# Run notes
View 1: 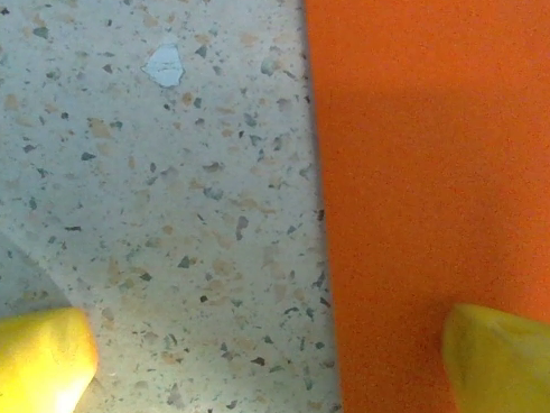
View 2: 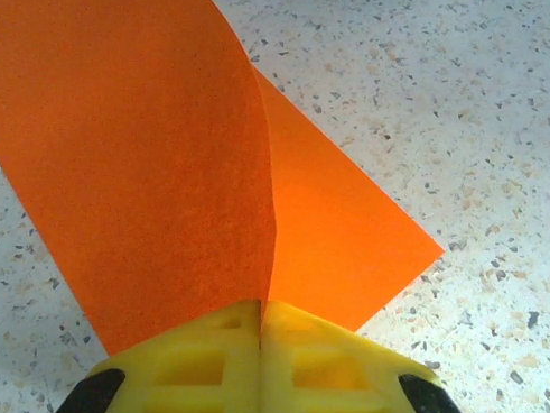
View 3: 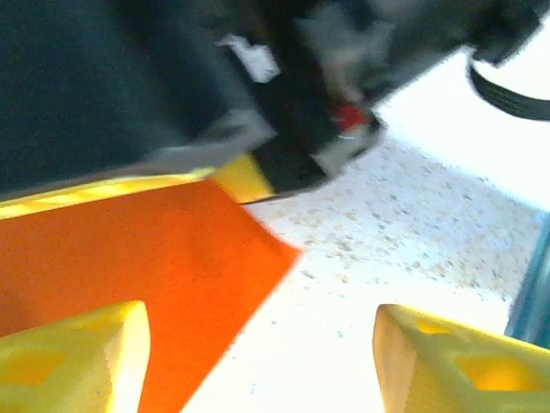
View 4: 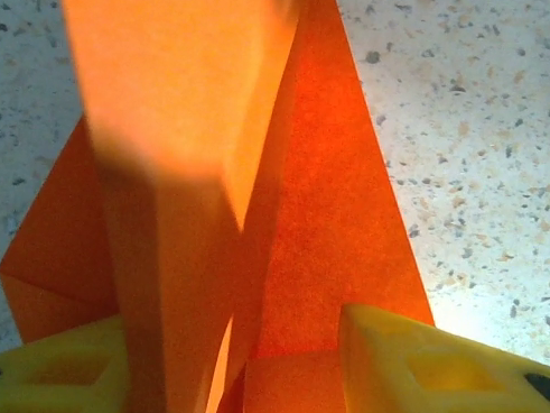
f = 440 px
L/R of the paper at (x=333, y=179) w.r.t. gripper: Right.
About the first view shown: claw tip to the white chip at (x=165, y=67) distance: 58 mm.
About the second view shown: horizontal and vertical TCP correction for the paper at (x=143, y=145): Left by 42 mm; up by 10 mm.
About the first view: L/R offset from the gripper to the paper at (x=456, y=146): Right by 42 mm.
